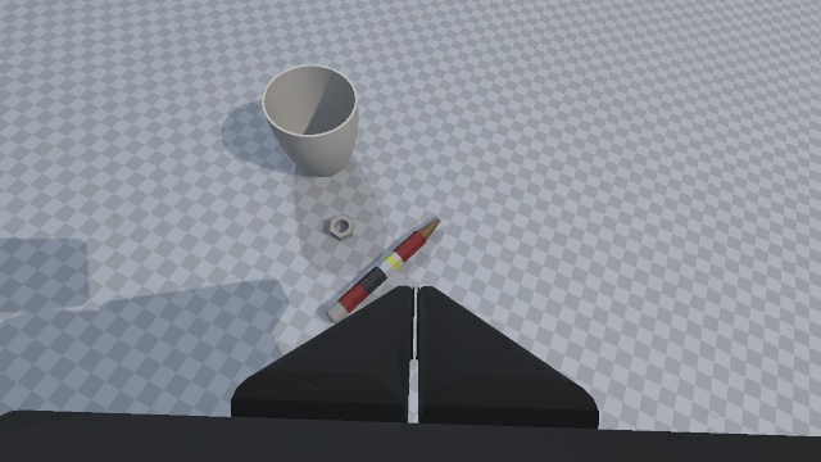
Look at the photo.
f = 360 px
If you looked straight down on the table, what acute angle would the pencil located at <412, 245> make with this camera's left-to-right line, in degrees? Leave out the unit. 45
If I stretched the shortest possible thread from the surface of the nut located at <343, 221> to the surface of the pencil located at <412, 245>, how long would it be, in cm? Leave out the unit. 2.4
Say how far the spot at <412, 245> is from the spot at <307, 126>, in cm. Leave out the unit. 10.6
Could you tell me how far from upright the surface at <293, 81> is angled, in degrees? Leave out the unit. 1
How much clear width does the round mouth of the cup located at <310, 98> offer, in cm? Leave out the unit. 4.7
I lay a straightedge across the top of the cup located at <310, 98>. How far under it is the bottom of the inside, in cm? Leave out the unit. 4.8
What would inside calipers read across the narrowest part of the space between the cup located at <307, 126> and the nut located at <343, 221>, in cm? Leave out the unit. 2.9
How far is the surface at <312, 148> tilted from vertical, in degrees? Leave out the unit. 2
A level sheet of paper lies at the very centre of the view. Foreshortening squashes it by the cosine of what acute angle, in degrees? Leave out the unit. 24
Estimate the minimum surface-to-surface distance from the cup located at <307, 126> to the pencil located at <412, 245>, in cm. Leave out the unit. 6.0
